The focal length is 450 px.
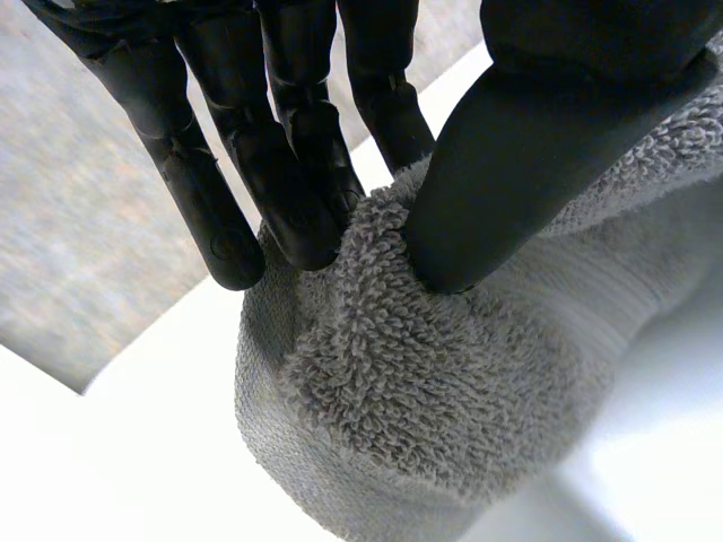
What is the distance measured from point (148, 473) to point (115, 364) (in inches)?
12.63

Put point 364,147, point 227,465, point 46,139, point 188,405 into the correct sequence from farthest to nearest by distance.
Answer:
point 364,147 > point 46,139 > point 188,405 > point 227,465

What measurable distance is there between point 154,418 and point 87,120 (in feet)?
1.326

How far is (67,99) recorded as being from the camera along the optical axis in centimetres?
57.1

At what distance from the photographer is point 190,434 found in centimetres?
41.1

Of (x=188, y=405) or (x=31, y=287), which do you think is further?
(x=31, y=287)

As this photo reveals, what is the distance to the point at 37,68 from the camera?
0.550 m

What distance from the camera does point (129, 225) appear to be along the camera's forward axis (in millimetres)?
645

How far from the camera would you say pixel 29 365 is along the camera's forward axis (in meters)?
0.630

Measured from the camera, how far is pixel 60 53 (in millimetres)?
555

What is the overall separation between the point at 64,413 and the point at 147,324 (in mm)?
162

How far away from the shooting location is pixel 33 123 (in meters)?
0.564

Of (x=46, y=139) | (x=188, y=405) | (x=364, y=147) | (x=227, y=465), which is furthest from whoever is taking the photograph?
(x=364, y=147)

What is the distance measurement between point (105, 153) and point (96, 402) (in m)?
0.346

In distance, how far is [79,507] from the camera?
0.435 m

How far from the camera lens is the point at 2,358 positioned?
1.958 ft

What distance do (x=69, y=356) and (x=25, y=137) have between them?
317 mm

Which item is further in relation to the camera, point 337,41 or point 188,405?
point 337,41

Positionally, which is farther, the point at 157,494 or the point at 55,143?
the point at 55,143

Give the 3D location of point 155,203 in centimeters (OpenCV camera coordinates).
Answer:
(-30.6, -10.5, 65.1)

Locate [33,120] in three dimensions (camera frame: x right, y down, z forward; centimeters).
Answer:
(-42.2, -19.8, 56.3)

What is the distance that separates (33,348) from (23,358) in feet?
0.062

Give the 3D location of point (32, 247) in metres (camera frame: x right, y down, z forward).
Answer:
(-0.454, -0.037, 0.604)
